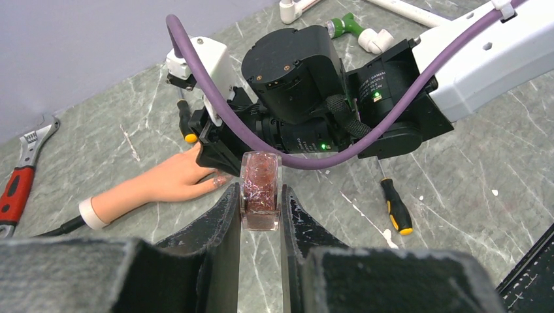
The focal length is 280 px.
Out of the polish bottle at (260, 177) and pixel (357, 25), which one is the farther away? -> Pixel (357, 25).
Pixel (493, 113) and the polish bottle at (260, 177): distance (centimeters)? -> ~52.6 centimeters.
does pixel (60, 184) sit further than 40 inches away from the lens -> No.
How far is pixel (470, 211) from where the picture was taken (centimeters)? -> ~39.9 centimeters.
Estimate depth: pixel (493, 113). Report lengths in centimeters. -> ~48.3 centimeters.
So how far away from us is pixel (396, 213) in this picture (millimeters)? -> ~385 millimeters.
